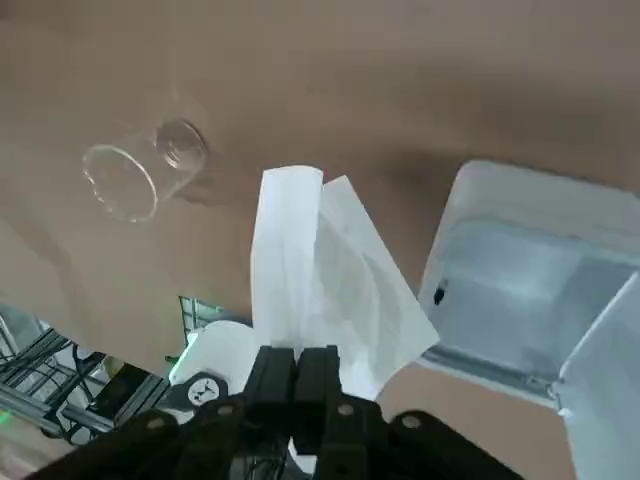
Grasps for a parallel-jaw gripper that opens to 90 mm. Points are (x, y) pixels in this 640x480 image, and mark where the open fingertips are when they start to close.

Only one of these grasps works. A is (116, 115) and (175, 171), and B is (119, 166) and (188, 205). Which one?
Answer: B

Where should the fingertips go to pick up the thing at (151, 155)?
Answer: [[121, 128], [182, 201]]

